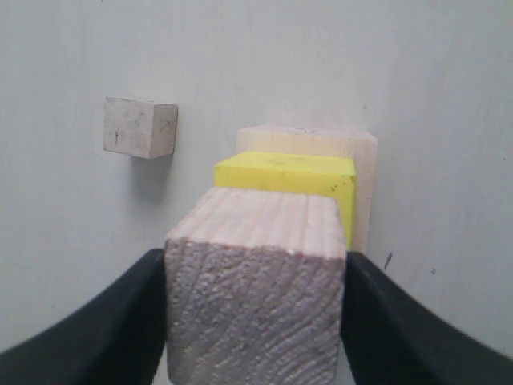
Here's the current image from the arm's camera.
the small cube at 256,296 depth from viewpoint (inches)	3.8
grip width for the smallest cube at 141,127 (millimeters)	53
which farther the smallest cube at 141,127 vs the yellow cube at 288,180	smallest cube
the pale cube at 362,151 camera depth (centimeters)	21.3
